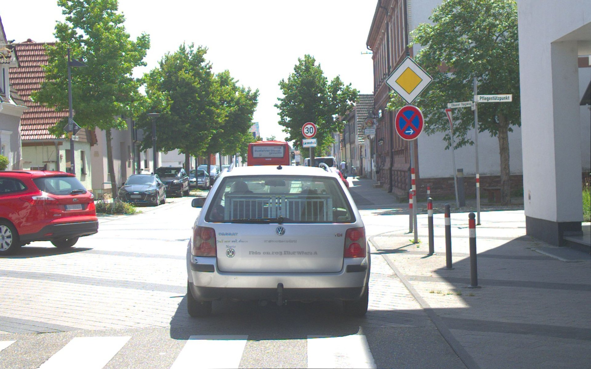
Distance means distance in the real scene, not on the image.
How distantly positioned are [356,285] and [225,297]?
112 centimetres

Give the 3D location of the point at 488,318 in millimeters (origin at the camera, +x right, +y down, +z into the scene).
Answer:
(1827, 1281, 9903)

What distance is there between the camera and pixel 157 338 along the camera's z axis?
901cm

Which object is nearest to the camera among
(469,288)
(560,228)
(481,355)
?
(481,355)

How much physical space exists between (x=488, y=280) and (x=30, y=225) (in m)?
8.75

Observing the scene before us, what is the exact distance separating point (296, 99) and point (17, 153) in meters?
10.7

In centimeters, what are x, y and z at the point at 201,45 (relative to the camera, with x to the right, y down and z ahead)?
(-564, -820, 6433)

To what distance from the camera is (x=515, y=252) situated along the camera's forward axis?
1618 cm

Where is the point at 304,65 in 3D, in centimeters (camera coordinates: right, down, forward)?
(43, -455, 4195)

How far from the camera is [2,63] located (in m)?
38.2

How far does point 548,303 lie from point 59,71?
3286 centimetres

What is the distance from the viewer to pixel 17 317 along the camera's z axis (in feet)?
35.2

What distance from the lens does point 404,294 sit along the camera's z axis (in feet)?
38.7

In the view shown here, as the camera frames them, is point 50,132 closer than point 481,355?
No

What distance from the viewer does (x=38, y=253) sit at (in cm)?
1829

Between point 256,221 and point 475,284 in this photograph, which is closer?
point 256,221

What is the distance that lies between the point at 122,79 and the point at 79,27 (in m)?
2.77

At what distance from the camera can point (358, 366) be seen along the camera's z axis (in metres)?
7.79

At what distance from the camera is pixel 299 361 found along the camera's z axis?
318 inches

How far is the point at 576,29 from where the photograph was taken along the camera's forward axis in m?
15.3

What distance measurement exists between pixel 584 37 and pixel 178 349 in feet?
31.0

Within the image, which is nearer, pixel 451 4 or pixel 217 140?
pixel 451 4

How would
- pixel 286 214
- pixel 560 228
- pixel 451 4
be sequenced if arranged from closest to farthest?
pixel 286 214 < pixel 560 228 < pixel 451 4
